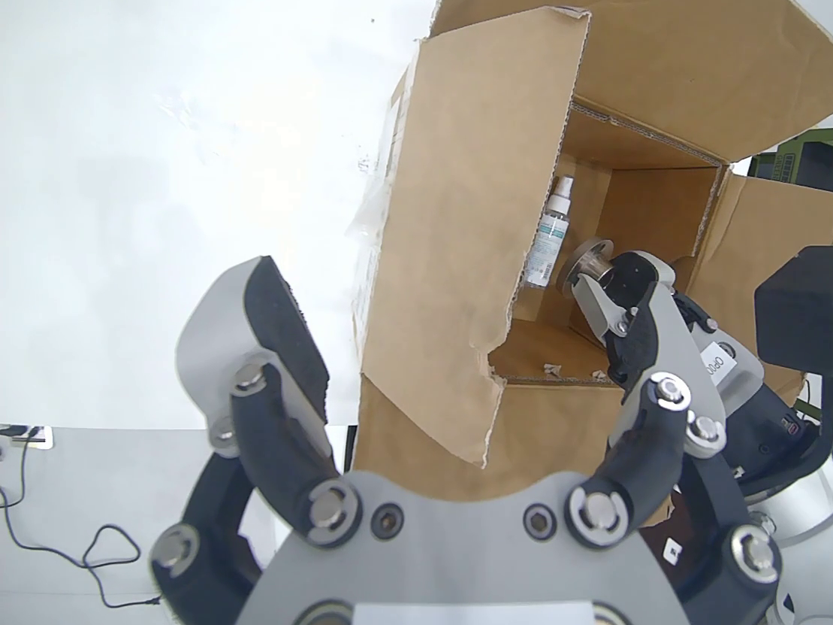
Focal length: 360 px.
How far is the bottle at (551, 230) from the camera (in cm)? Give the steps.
Real size ≈ 14.0 cm
Endpoints: (533, 286), (569, 176)
Size in pixels = √((569 - 533)² + (286 - 176)²) = 116 px
Depth = focal length · real size / size in pixels = 360 · 14.0 / 116 = 43.4 cm
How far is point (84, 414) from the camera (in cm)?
33.8
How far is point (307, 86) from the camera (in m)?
0.343
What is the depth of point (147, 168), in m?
0.315
